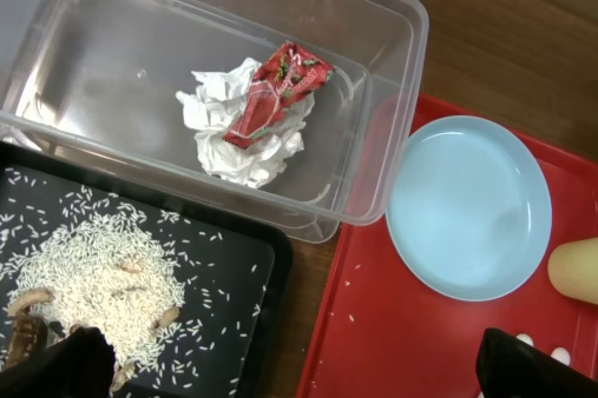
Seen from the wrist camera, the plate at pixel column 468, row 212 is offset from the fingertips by eighteen centimetres to the right.
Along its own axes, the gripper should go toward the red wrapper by zero centimetres to the right and three centimetres up.
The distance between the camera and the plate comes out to thirty-nine centimetres.
